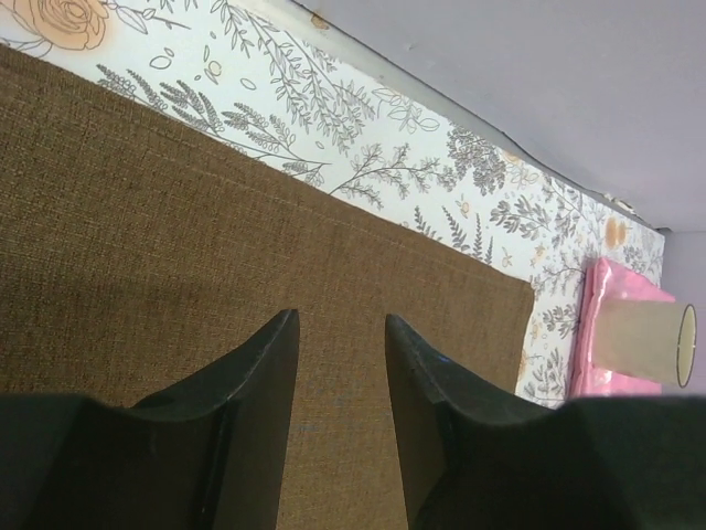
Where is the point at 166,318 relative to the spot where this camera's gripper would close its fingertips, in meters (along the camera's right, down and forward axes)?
(-0.073, 0.003, 0.031)

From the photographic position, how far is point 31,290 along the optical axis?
0.148m

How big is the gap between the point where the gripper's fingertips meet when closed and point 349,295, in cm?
9.7

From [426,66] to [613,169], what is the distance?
0.278 metres

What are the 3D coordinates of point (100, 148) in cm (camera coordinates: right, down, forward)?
(-9.0, -4.5, 15.9)

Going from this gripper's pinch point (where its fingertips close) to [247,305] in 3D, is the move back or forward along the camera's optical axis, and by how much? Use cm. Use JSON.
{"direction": "forward", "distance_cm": 5.5}

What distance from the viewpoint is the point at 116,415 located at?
39 mm

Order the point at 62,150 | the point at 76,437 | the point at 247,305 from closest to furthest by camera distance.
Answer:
the point at 76,437
the point at 62,150
the point at 247,305

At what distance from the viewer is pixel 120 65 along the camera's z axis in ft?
0.536

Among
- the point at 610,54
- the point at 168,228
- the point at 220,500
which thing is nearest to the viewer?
the point at 220,500

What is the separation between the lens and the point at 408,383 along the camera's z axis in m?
0.094

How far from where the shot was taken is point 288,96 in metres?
0.214

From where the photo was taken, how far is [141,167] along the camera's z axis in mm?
169

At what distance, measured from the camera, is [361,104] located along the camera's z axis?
0.245 metres

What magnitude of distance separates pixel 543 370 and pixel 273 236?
33.3 centimetres

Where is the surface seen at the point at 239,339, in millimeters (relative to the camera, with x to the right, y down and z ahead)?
(-49, 33, 203)

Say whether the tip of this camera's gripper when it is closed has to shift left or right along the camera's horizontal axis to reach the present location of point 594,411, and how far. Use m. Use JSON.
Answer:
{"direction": "right", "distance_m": 0.020}

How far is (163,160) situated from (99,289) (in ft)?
0.186

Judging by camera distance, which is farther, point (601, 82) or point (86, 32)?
point (601, 82)

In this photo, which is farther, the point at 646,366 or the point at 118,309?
the point at 646,366

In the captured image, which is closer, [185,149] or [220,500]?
[220,500]

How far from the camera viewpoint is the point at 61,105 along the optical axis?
0.150m

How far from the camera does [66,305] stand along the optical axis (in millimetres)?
156

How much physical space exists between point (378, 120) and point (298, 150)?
0.063m

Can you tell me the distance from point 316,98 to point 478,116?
159mm

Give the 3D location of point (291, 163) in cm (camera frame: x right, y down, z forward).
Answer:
(-2.6, -5.3, 21.7)

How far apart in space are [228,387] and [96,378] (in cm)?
11.1
